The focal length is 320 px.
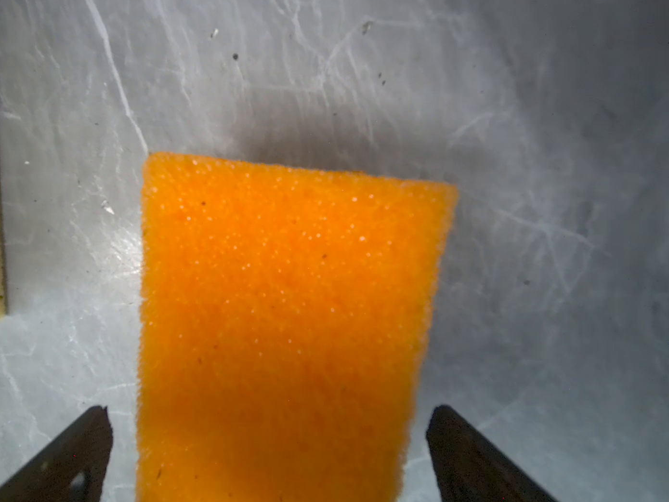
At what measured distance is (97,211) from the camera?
0.356 feet

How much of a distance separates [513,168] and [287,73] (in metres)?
0.079

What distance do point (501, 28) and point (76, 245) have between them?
0.162 m

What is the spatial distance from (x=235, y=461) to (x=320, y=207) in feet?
0.205

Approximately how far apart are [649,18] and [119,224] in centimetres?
18.0

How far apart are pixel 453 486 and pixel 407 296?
0.052m

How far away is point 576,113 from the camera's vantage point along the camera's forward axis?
115 mm

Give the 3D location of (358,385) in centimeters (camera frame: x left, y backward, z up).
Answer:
(-0.5, -8.0, -2.9)

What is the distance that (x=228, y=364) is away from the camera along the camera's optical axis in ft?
0.250

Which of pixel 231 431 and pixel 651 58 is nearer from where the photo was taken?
pixel 231 431

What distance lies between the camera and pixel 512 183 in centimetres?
11.8

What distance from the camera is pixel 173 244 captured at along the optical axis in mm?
71

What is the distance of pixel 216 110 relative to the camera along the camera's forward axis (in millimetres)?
106

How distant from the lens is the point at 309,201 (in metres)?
0.074

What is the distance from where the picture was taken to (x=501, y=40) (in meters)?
0.109

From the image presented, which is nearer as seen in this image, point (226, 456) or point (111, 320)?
point (226, 456)

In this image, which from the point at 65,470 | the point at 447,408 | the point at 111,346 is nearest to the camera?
the point at 65,470

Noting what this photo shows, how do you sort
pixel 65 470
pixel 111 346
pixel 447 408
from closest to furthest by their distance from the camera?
pixel 65 470 → pixel 447 408 → pixel 111 346

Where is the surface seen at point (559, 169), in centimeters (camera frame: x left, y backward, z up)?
(-7.0, -11.8, 2.5)

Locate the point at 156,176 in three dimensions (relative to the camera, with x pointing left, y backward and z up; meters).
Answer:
(0.042, -0.069, 0.016)

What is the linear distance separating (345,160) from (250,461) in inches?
3.46

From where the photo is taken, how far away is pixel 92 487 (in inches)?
3.06

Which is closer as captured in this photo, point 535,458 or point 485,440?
point 485,440
